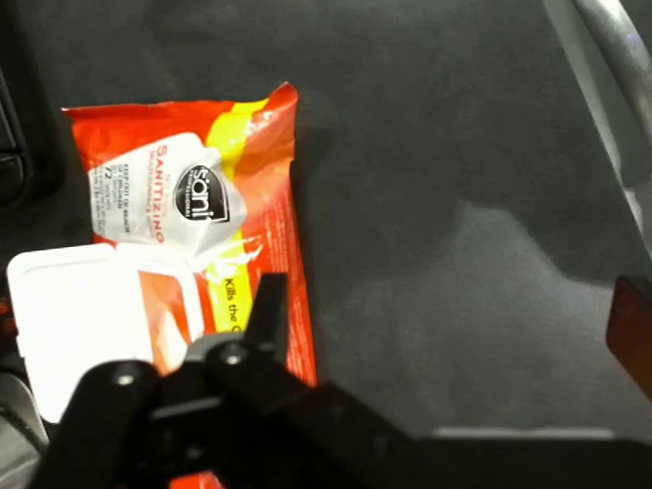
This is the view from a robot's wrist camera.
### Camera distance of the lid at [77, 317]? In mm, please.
350mm

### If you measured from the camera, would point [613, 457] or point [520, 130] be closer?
Point [613, 457]

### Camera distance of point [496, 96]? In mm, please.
330mm

